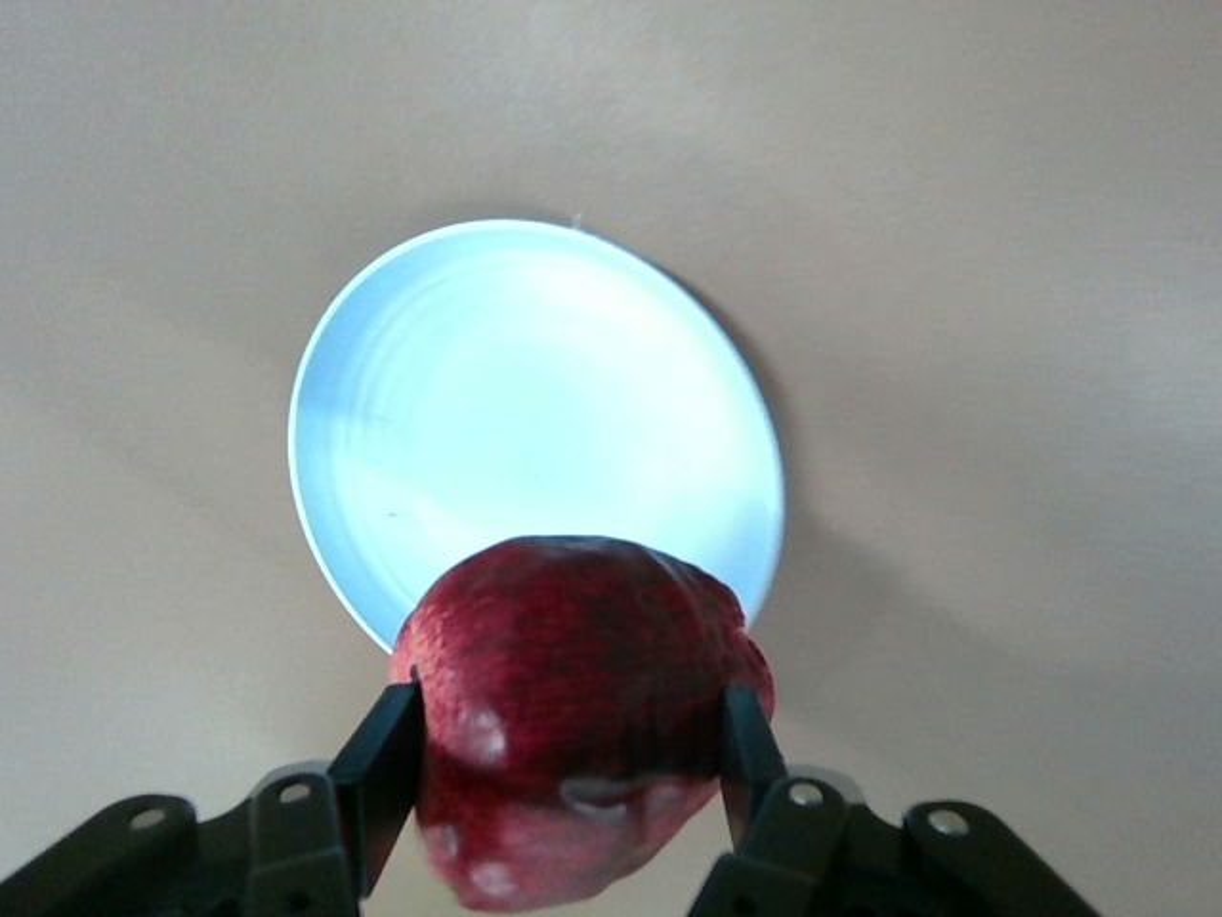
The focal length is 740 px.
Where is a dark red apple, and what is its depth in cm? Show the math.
Position in the image: (575, 660)
Opposite edges: (556, 537), (617, 877)
Apparent size = sqrt((617 - 556)^2 + (877 - 537)^2) = 345 px
Actual size ≈ 6.9 cm
Depth = focal length * actual size / apparent size = 740 * 6.9 / 345 = 14.8 cm
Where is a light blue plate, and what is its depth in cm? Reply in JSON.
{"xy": [506, 381], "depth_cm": 28.6}
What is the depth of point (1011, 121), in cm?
22.4
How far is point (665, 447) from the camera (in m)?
0.275
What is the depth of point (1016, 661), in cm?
27.1
